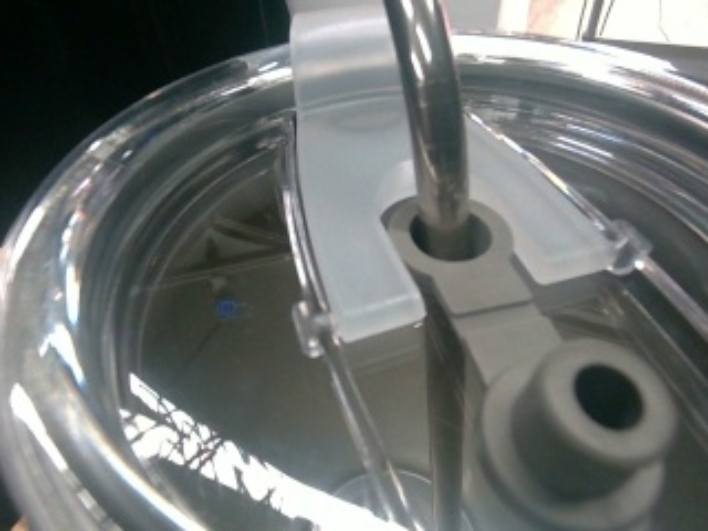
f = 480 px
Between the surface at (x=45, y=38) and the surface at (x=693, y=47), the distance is 176 centimeters.
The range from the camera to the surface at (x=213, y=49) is 146 centimeters.
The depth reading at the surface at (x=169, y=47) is 140 centimeters.
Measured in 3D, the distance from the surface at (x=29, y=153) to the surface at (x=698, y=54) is 187 centimeters.
